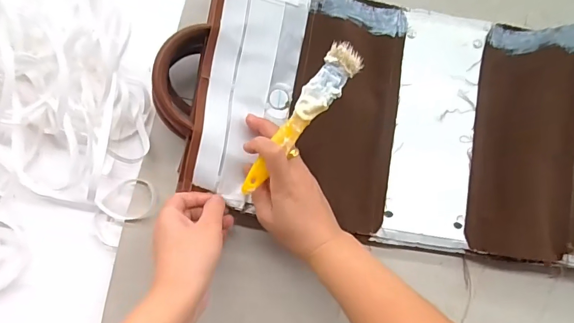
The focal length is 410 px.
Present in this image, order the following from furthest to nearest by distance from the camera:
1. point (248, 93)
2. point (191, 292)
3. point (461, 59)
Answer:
point (461, 59) > point (248, 93) > point (191, 292)

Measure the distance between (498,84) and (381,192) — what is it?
0.571 feet

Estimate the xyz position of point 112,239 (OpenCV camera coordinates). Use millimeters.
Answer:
(-186, 83, 441)

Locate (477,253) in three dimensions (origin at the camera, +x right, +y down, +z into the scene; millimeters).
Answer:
(198, 96, 432)

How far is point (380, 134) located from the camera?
0.44 m

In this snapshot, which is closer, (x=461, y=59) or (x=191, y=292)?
(x=191, y=292)

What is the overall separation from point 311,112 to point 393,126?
126mm

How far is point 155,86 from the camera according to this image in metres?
0.37

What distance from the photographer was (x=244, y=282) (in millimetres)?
437

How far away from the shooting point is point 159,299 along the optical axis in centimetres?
30.1

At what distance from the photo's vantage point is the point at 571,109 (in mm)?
435

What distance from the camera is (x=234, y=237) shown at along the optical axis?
0.44m

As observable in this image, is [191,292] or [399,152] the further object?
[399,152]

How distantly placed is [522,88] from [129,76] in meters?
0.42

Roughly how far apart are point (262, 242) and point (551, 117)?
1.089ft

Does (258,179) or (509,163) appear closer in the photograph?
(258,179)

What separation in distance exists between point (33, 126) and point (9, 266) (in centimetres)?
15.3

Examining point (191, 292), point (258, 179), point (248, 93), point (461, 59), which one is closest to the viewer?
point (191, 292)

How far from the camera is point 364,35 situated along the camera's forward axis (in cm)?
45.7

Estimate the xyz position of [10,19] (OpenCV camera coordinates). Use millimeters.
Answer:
(-260, -133, 389)

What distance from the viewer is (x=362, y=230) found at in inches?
17.02

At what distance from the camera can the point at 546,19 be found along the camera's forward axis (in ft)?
1.54

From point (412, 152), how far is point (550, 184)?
14.1 centimetres
